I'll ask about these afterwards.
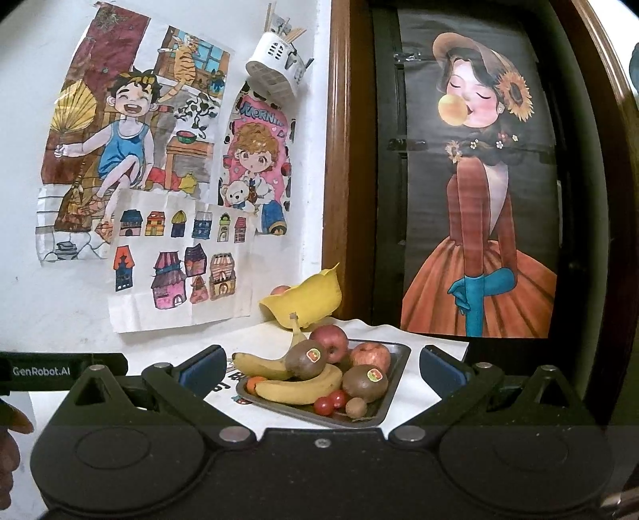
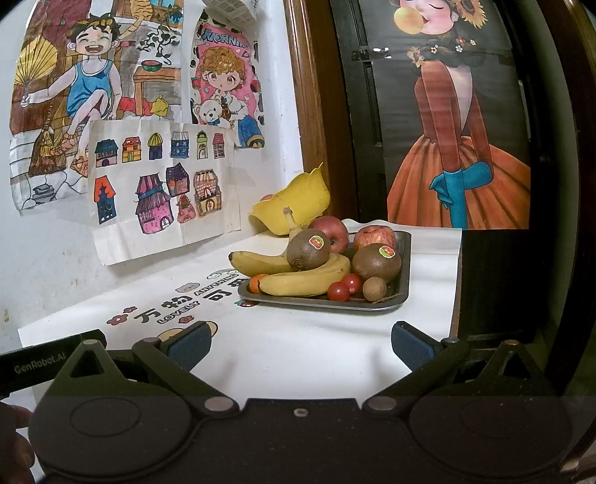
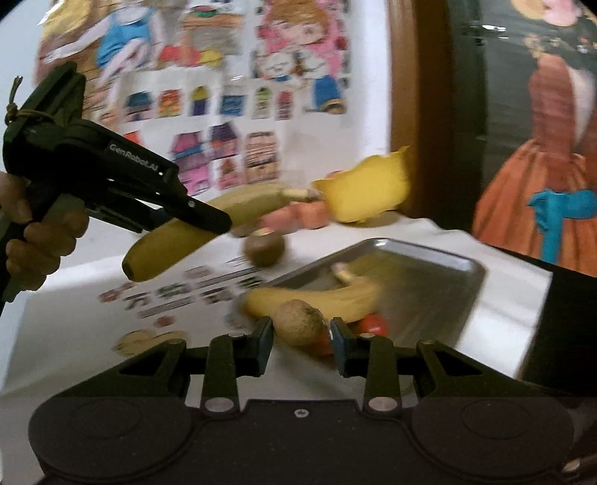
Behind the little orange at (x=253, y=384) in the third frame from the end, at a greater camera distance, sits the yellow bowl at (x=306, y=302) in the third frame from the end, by 29.1 centimeters.
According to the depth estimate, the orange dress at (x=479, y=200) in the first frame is 92.3 centimeters from the camera.
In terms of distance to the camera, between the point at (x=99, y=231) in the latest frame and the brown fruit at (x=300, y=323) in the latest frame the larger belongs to the point at (x=99, y=231) in the latest frame.
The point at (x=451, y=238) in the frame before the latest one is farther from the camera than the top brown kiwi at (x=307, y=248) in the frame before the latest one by 15.3 centimeters.
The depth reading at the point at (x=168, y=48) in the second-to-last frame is 43.0 centimeters.
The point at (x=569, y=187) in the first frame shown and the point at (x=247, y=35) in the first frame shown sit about 120.7 centimeters from each other.
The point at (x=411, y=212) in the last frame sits 66.1 centimeters from the camera.
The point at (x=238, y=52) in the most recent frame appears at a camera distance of 40.1 centimeters.
